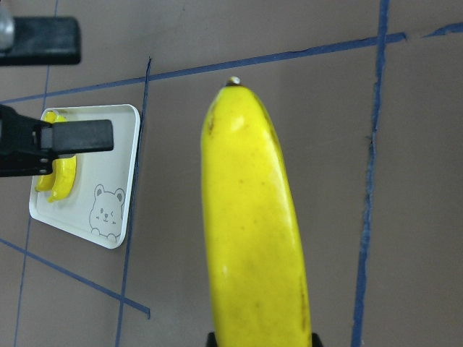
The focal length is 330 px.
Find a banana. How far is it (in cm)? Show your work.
Location: (257, 282)
Edges: (203, 218), (294, 209)
Size in pixels = sqrt((294 - 203)**2 + (218 - 209)**2) = 91 px
Real size ~ 3.7 cm
Distance = focal length * real size / size in pixels = 330 * 3.7 / 91 = 13.4 cm
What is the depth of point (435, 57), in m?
0.34
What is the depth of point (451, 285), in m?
0.31
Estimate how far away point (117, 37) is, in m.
0.68
